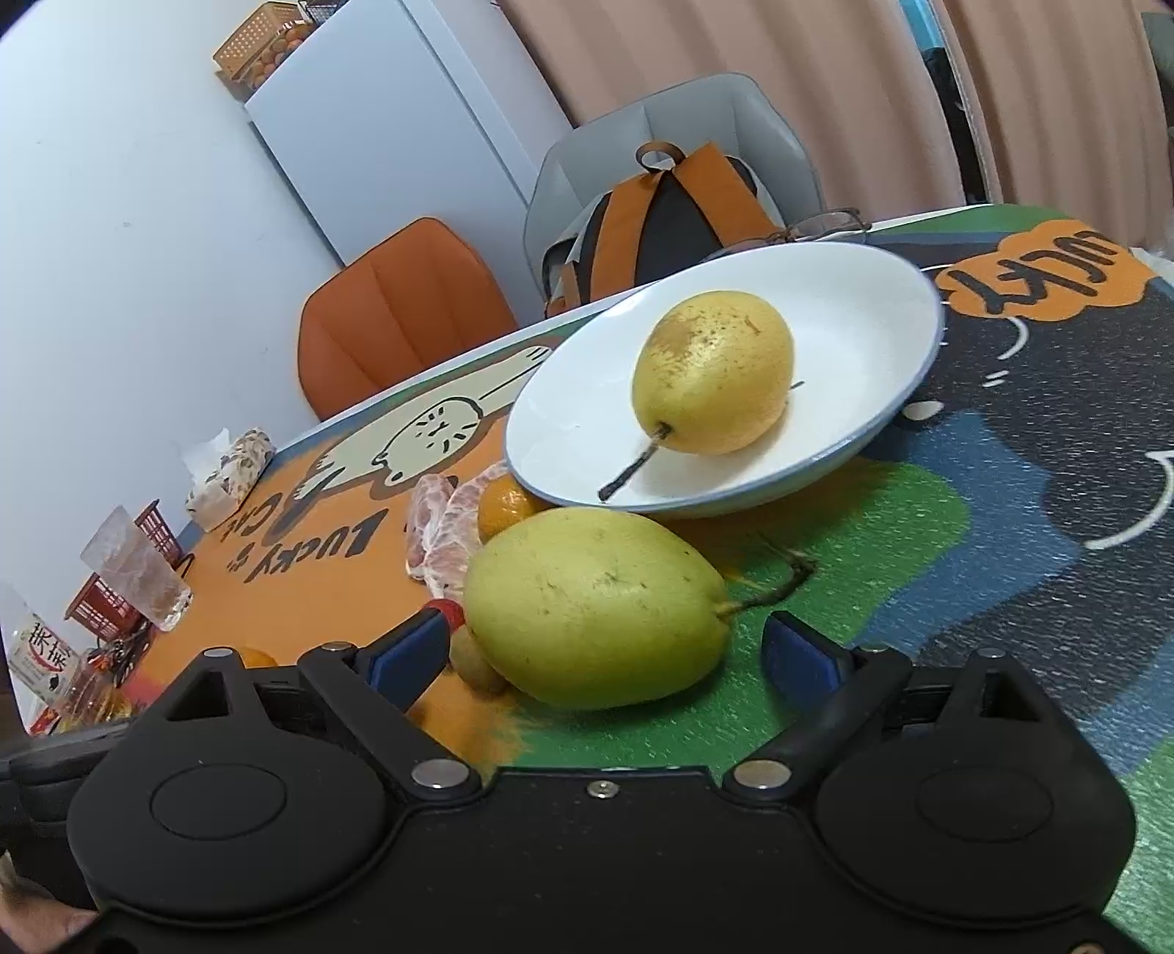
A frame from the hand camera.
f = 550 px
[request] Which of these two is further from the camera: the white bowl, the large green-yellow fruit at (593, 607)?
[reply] white bowl
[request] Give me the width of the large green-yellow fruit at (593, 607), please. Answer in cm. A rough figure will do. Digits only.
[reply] 7
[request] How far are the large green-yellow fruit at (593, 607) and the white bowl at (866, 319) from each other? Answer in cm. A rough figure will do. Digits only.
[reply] 19
